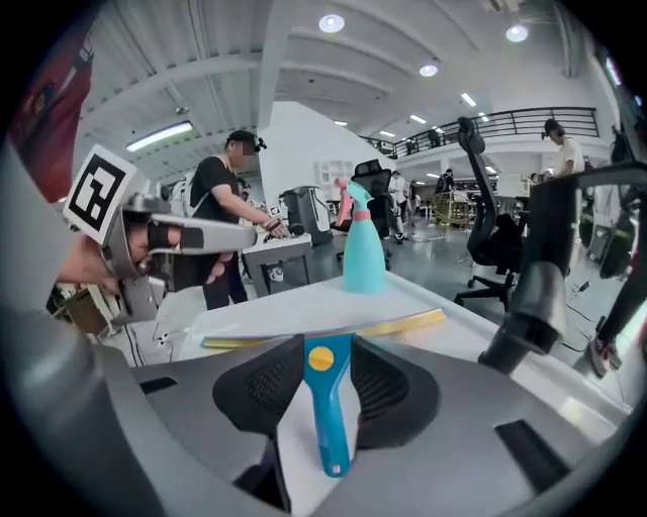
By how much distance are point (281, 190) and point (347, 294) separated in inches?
128.68

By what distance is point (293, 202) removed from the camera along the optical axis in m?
2.50

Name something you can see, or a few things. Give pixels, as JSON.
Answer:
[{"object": "blue handle", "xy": [326, 405]}]

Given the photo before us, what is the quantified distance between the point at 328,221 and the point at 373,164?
1412 mm

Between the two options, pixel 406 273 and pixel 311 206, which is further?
pixel 311 206

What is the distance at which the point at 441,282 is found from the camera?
1.19m

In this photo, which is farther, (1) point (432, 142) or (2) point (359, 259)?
(1) point (432, 142)

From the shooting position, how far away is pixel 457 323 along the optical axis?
0.17 metres

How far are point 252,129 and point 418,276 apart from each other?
12.906ft

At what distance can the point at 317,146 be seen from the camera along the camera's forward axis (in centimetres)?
334.6

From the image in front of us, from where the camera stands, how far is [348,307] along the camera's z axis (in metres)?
0.26

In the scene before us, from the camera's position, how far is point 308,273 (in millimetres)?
1038

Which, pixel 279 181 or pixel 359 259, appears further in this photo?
pixel 279 181

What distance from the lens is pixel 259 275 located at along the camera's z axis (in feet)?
3.12

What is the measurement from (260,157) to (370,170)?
7.183 ft

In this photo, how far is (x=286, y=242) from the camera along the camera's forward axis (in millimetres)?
912

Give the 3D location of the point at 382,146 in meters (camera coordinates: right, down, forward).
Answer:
(2.559, -5.306, 5.928)

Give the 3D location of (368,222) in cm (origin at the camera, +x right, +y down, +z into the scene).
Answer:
(7.4, -6.9, 26.7)
